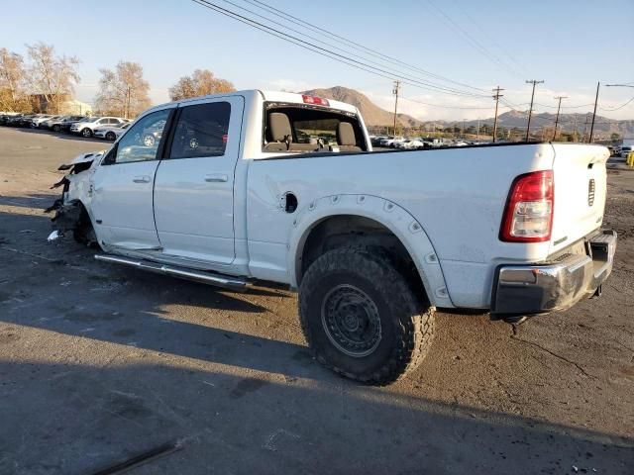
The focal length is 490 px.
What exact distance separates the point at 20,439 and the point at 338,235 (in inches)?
92.1

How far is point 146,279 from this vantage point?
5.60m

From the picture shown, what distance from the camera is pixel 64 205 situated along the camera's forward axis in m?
6.51

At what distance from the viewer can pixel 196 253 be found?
4.45m

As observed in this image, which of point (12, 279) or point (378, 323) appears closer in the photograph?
point (378, 323)

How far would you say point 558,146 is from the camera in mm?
2725

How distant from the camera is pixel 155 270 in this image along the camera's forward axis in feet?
15.4

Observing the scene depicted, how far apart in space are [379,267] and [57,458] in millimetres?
2076

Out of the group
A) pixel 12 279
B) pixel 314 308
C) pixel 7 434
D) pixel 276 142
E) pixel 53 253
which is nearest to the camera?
pixel 7 434

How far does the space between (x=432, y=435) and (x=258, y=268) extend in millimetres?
1859

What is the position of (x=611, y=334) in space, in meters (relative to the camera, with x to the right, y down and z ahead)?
(2.58, 0.86, 4.27)

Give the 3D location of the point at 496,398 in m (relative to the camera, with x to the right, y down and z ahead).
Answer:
(1.20, 1.07, 3.24)

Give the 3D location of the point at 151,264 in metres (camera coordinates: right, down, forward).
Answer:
(-1.63, 0.27, 4.79)

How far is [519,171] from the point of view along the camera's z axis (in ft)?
8.56

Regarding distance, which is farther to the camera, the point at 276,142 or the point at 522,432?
the point at 276,142

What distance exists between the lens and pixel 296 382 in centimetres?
338

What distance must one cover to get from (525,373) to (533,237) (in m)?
1.39

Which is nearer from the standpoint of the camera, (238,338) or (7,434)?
(7,434)

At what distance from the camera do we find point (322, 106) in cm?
504

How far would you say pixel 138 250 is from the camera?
5094mm

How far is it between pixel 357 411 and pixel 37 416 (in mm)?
1923

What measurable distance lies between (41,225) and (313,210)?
6668mm

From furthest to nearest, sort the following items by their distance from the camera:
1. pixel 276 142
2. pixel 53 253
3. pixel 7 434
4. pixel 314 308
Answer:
pixel 53 253 → pixel 276 142 → pixel 314 308 → pixel 7 434
